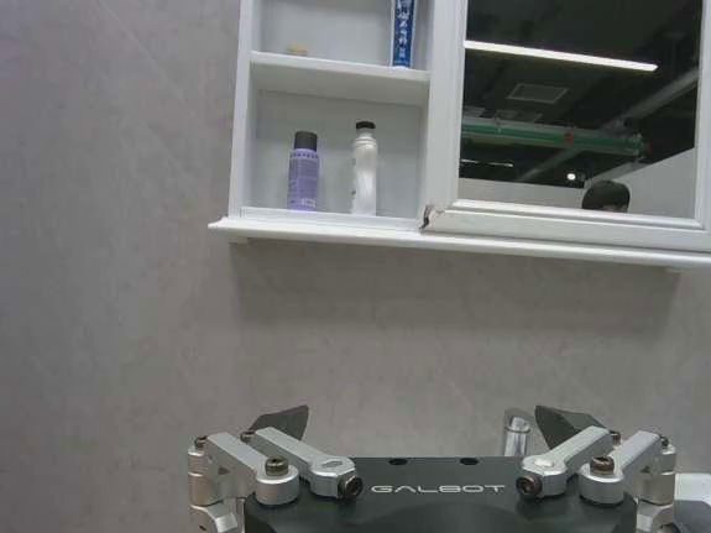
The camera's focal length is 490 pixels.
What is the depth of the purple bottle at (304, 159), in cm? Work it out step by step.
Actual span: about 11.7 cm
Edge pixels: (301, 209), (306, 131)
Apparent span = sqrt((306 - 301)^2 + (209 - 131)^2) = 78 px
Distance = focal length * actual span / apparent span = 490 * 11.7 / 78 = 73.5 cm
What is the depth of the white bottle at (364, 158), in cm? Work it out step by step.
Actual span: about 14.2 cm
Edge pixels: (364, 214), (365, 121)
Apparent span = sqrt((365 - 364)^2 + (214 - 121)^2) = 93 px
Distance = focal length * actual span / apparent span = 490 * 14.2 / 93 = 74.8 cm
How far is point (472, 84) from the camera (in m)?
0.729
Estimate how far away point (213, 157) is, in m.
0.777
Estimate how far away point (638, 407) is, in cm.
87.1
